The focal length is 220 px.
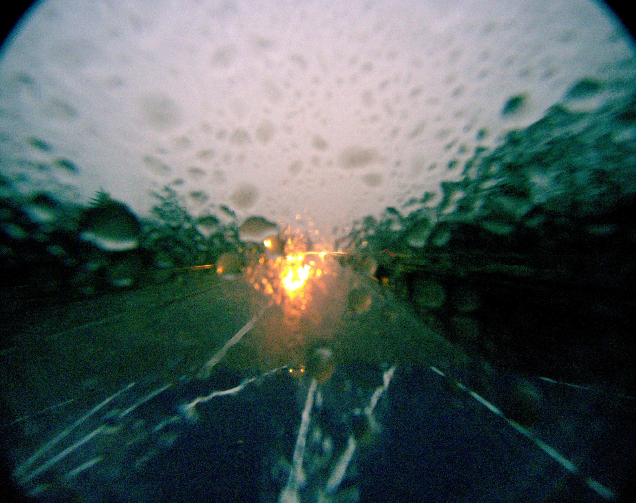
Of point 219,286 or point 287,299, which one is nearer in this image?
point 287,299

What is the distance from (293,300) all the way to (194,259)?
23676mm

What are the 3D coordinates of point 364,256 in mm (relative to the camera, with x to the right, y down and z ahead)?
(4335, 252, 21321)

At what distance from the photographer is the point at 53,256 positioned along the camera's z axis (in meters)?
22.2

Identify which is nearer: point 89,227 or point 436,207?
point 89,227

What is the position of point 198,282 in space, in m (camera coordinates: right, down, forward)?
(-7.57, 1.79, 14.03)

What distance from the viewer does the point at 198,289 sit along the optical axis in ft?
35.3

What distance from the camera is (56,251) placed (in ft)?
71.6

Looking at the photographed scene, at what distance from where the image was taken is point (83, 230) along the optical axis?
79.9 feet

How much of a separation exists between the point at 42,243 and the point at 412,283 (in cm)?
3297

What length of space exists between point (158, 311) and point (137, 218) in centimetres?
5887

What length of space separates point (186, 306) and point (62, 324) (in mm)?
2804

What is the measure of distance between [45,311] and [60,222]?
2113 cm

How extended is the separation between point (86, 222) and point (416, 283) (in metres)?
33.4

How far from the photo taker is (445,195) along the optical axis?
5210 centimetres

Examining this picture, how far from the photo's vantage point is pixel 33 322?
20.1ft

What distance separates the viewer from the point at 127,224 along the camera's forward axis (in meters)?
37.0

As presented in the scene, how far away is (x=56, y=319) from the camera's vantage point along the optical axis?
21.0ft

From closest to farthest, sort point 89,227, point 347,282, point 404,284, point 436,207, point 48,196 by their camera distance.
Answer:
1. point 404,284
2. point 347,282
3. point 89,227
4. point 48,196
5. point 436,207

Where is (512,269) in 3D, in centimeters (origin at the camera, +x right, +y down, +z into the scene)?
(398, 32, 459)

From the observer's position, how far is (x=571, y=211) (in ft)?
92.7

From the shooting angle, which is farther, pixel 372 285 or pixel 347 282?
pixel 347 282

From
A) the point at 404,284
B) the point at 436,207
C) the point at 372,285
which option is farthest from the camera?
the point at 436,207
